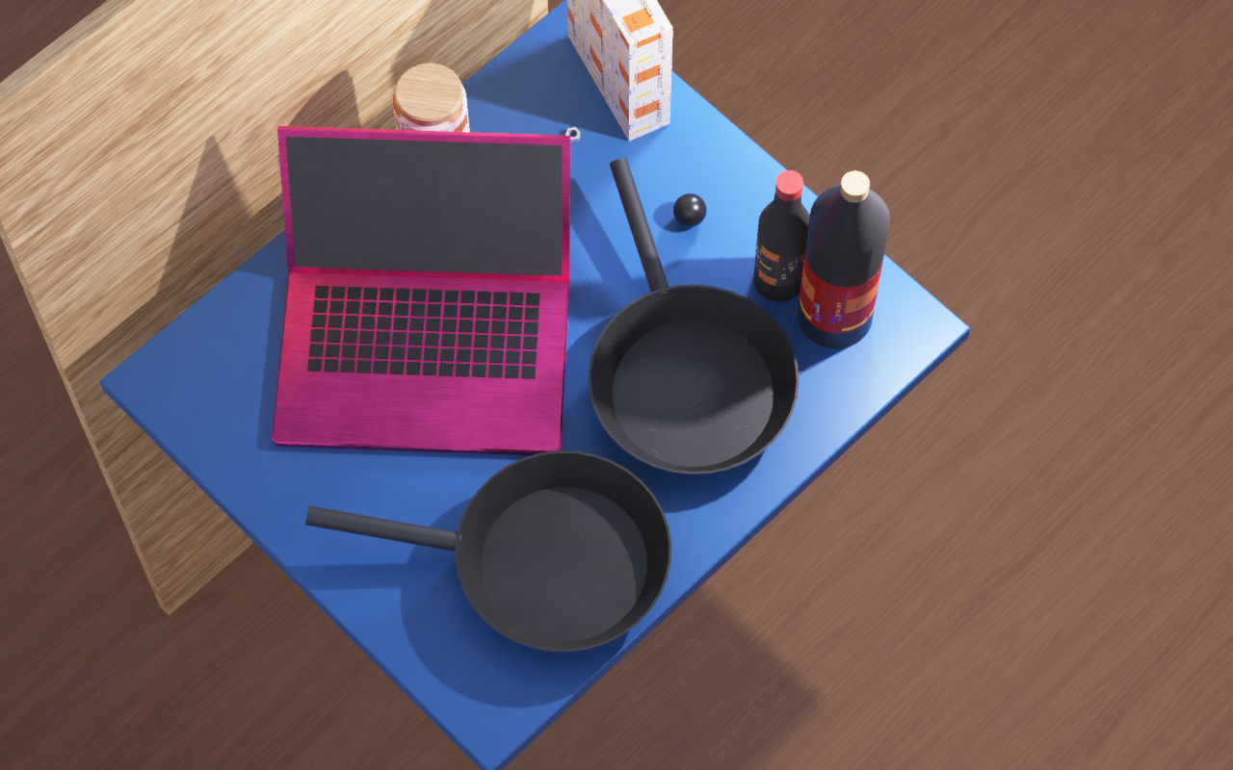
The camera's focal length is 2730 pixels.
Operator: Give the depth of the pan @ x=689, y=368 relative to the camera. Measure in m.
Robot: 3.16
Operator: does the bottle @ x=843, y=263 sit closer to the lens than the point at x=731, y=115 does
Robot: yep
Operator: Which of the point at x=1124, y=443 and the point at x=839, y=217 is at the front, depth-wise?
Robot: point at x=839, y=217
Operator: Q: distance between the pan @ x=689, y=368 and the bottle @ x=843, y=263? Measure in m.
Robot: 0.27
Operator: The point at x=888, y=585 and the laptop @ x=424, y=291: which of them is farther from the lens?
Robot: point at x=888, y=585
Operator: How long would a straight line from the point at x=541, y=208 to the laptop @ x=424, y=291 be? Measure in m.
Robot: 0.18
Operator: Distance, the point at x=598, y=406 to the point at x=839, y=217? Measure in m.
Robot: 0.37
